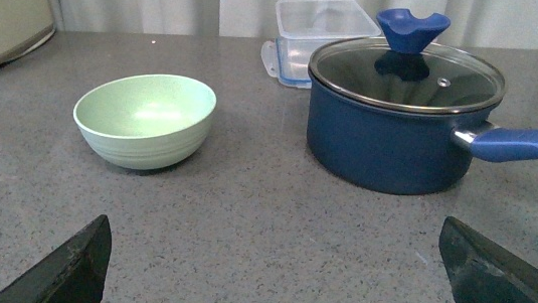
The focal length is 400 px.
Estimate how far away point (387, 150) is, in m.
0.32
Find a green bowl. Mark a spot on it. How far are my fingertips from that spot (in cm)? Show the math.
Where the fingertips would meet: at (266, 226), depth ≈ 10.0 cm
Green bowl: at (144, 120), depth ≈ 42.8 cm
Forward = object depth - fingertip depth = 42.8 - 10.0 = 32.8 cm
Right of the fingertips ≈ -10.4 cm
Down from the fingertips ≈ -4.0 cm
Distance = √(forward² + right² + down²) = √(32.8² + (-10.4)² + (-4.0)²) = 34.6 cm
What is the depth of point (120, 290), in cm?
26.2
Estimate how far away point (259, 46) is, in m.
0.67
